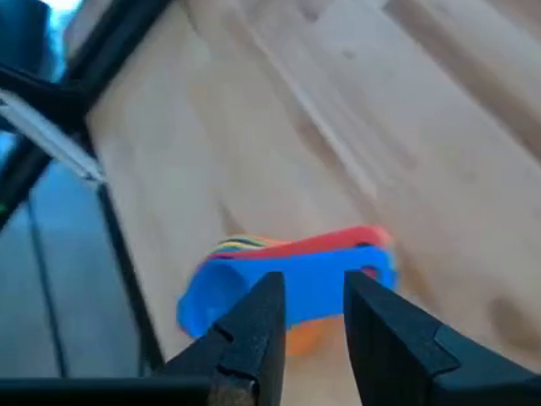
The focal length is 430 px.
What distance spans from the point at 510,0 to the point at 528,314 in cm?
18.6

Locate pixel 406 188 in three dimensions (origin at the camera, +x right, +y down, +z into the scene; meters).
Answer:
(0.087, -0.009, 0.273)

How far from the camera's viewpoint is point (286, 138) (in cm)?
34.0

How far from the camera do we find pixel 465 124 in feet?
0.849

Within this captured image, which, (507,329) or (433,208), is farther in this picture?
(433,208)

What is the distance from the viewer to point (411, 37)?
11.51 inches

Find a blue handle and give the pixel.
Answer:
(290, 291)

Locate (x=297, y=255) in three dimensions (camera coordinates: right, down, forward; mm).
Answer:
(15, 28, 228)

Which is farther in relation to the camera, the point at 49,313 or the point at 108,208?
the point at 49,313

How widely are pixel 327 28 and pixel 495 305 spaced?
23.5cm

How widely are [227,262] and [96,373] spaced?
1.753 metres

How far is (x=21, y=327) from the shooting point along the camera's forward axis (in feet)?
7.223

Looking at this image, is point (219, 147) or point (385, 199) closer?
point (385, 199)

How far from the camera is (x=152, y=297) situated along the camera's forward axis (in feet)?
1.304

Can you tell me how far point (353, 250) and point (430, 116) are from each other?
0.375 feet

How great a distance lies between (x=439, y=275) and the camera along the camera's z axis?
0.819 feet

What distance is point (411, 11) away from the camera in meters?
0.297

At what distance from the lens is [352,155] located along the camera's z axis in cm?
30.2
